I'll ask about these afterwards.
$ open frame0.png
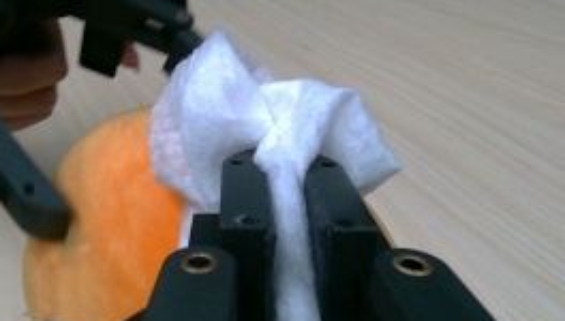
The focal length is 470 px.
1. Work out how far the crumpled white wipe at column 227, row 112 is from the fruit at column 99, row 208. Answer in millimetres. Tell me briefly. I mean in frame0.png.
Just about 48 millimetres.
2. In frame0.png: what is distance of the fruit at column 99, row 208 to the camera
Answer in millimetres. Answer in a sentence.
Its depth is about 117 millimetres.
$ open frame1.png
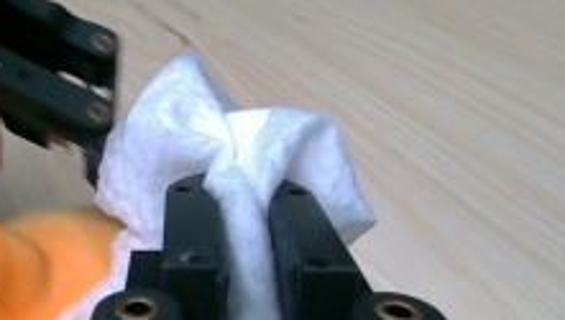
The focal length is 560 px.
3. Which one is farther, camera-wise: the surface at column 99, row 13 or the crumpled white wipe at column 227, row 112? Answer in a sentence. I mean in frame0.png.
The surface at column 99, row 13 is the farther one.
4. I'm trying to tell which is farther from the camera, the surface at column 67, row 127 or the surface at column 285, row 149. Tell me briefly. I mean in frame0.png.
The surface at column 67, row 127, I'd say.
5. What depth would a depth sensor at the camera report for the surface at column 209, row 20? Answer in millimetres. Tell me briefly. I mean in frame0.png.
Approximately 459 millimetres.
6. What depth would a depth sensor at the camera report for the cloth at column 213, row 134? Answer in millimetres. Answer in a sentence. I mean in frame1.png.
The camera is 99 millimetres from the cloth at column 213, row 134.
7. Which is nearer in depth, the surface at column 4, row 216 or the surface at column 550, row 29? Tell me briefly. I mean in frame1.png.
The surface at column 4, row 216, it seems.
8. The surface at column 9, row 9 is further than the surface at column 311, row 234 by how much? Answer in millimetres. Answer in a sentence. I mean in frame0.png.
Depth difference is 72 millimetres.
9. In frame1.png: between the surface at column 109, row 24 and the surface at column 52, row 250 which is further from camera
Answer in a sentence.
I think the surface at column 109, row 24.
